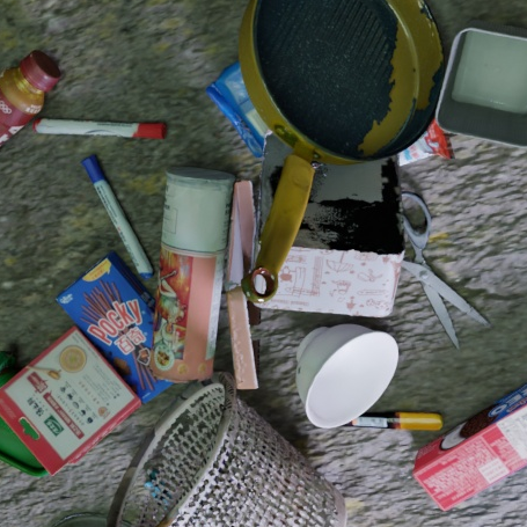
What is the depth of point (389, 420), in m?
1.127
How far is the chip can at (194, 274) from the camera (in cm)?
109.5
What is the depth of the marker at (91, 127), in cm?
111.3
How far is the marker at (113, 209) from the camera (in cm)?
114.2
